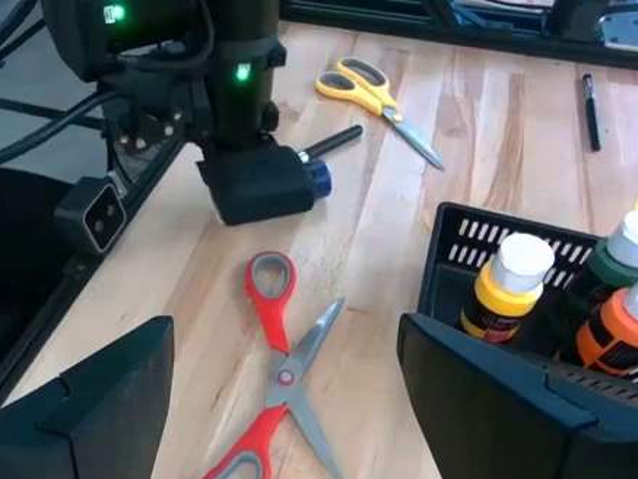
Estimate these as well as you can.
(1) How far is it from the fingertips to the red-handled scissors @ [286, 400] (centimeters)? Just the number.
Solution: 20.7
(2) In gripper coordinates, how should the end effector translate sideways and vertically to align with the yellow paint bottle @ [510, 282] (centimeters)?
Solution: 12.8 right / 4.5 down
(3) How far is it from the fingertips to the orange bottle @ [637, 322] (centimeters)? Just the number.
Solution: 23.8
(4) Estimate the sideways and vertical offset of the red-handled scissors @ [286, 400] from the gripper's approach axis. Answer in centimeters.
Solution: 1.1 right / 13.5 down
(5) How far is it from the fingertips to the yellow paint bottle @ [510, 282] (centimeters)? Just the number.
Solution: 19.5
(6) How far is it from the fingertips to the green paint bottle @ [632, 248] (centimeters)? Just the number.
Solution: 25.4
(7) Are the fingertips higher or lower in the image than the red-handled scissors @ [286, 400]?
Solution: higher
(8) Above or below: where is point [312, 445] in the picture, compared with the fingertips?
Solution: below
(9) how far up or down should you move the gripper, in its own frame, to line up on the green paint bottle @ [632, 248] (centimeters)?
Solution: 3.0 down
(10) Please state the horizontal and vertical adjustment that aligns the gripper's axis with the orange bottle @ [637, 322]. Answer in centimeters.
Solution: 19.3 right / 6.2 down
